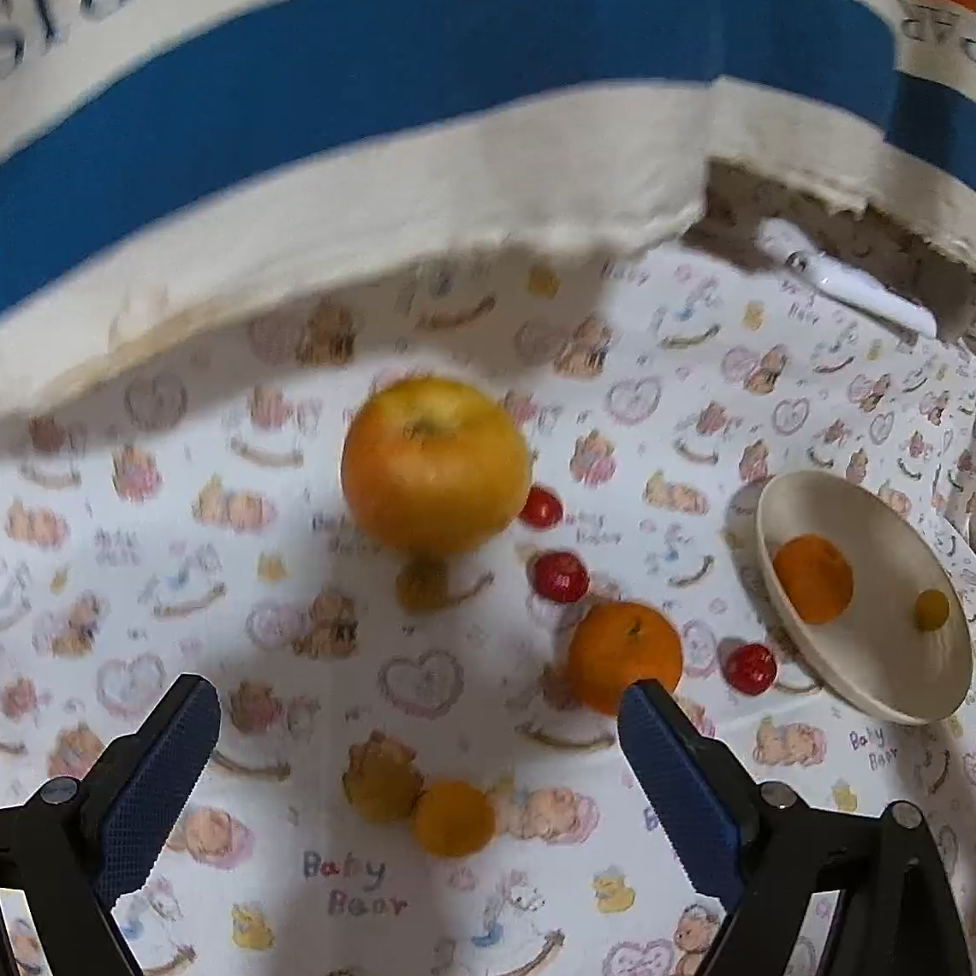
How wide does the tan round fruit located at [433, 460] measure?
(A) 0.158 m
(B) 0.083 m
Answer:
B
Which would the camera see as farther away: the bear-print cloth located at [133, 537] or the tan round fruit located at [433, 460]?
(A) the tan round fruit
(B) the bear-print cloth
Answer:
B
